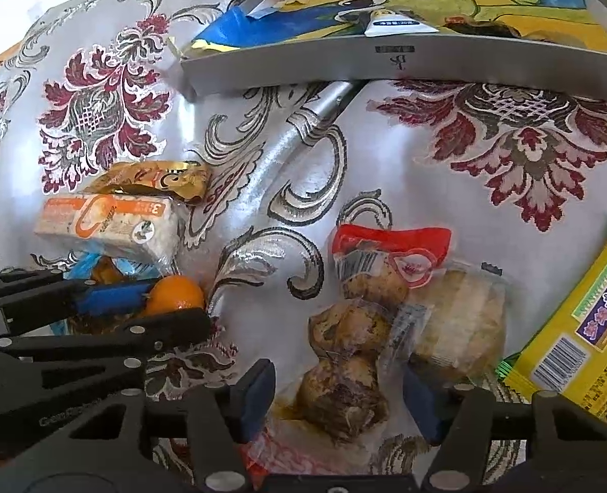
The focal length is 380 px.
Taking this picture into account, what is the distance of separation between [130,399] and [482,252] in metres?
0.165

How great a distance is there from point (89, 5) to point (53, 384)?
437mm

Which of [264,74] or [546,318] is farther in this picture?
[264,74]

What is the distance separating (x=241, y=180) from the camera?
0.213m

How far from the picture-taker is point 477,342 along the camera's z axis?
0.142 meters

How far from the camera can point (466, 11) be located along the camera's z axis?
28.2 centimetres

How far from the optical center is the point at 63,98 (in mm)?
301

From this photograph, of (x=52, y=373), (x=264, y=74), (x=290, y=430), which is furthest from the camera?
(x=264, y=74)

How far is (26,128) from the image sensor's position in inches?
10.99

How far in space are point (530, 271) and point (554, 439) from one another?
0.409 ft

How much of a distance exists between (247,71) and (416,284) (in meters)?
0.199

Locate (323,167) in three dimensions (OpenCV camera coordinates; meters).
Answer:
(0.011, -0.043, 0.205)

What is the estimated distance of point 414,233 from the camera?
17.8 cm

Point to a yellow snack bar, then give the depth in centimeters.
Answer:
[604,321], 12.9 centimeters

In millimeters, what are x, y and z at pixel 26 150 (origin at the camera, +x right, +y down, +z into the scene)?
(-254, -93, 275)

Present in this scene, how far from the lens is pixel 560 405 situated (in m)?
0.070

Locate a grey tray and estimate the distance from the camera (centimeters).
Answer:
(431, 68), 20.9 centimeters

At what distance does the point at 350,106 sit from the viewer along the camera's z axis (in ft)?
0.752

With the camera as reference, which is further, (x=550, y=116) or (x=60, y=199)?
(x=60, y=199)
